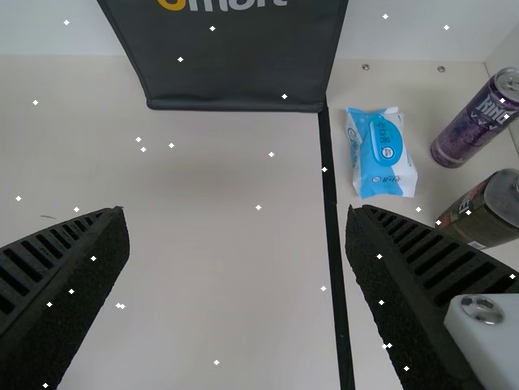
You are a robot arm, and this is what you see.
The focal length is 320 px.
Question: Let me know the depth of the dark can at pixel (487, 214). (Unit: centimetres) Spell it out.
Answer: thirty-four centimetres

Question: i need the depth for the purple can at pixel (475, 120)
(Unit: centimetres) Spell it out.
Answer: forty-one centimetres

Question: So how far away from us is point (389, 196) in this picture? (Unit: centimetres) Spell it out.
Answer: forty-eight centimetres

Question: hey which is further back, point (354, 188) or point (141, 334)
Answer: point (354, 188)

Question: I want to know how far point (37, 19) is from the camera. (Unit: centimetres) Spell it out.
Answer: fifty-two centimetres

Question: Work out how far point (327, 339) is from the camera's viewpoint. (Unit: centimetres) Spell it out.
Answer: forty centimetres

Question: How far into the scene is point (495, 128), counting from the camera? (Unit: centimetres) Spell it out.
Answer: forty centimetres

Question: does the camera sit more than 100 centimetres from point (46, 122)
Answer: no

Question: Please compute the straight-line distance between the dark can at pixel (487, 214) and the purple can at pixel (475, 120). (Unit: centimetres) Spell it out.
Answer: fourteen centimetres

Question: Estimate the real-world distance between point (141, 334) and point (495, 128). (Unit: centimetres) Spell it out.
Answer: fifty-two centimetres

